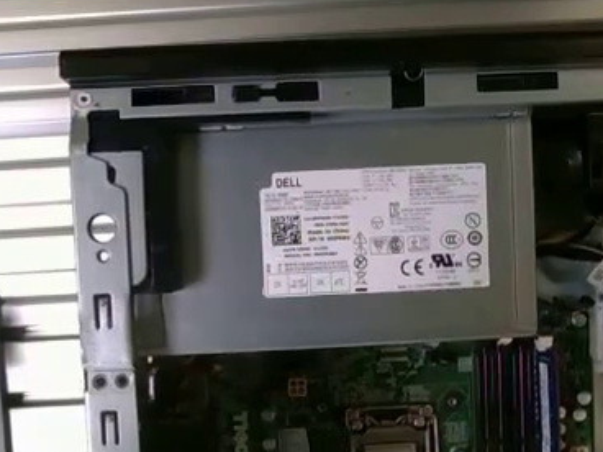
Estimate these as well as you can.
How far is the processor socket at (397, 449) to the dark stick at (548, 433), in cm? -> Somewhere around 8.1 cm.
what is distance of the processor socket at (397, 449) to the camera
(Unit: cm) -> It's roughly 36.3 cm from the lens.
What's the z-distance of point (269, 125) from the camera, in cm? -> Maybe 22.3 cm.
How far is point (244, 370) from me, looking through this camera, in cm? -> Approximately 36.2 cm.
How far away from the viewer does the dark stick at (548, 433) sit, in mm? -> Maybe 348 mm.
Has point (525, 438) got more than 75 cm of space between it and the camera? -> No.
